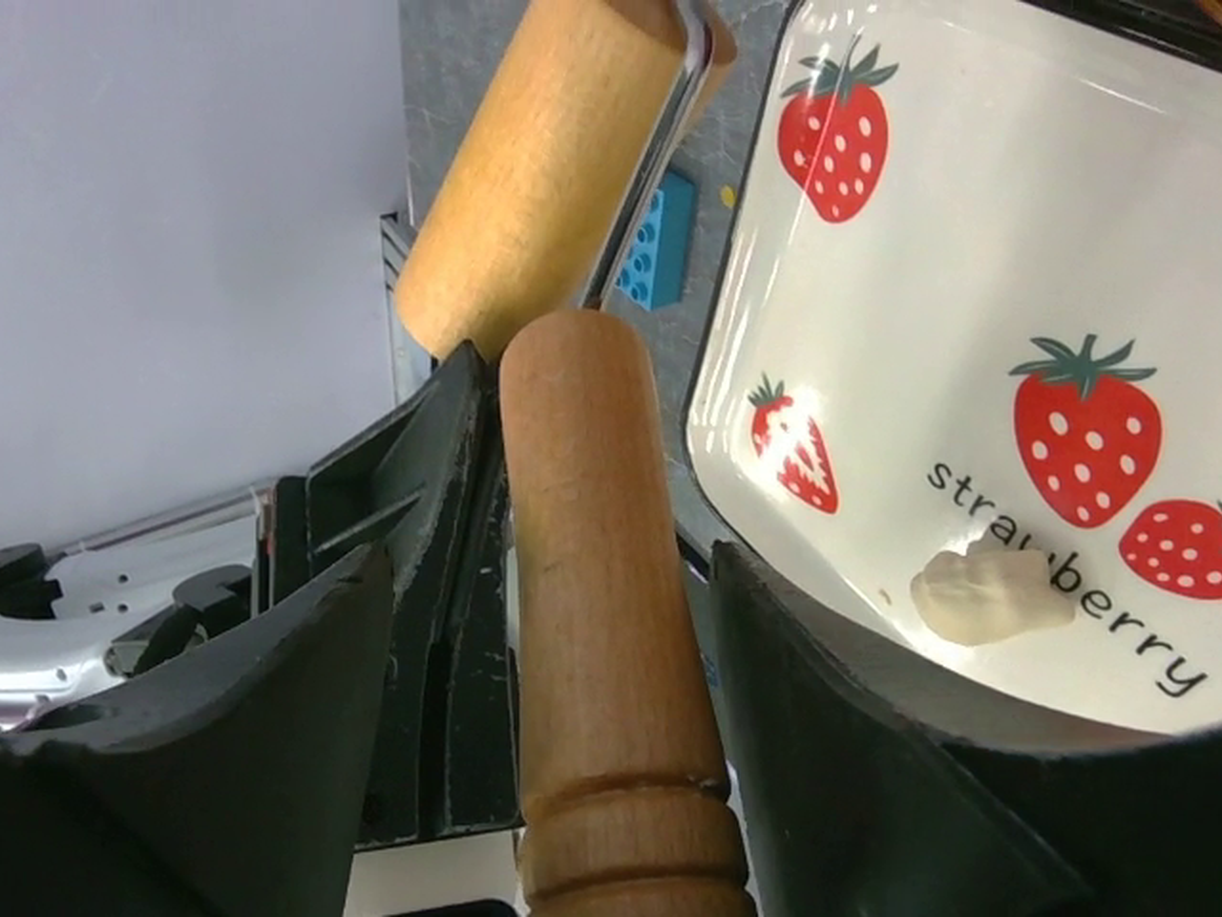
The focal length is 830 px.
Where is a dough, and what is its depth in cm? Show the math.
Position in the image: (986, 597)
Endpoints: (916, 610), (1048, 577)
Size in the image = sqrt((1048 - 916)^2 + (610 - 577)^2) = 136 px
Physical size ≈ 4.6 cm
Distance = focal length * physical size / size in the image = 830 * 4.6 / 136 = 28.1 cm
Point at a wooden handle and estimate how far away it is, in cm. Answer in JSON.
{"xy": [524, 209], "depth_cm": 16.6}
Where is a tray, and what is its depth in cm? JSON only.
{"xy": [1035, 348], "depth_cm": 26.8}
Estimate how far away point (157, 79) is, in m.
0.611
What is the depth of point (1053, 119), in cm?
24.0
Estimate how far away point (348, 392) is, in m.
0.889
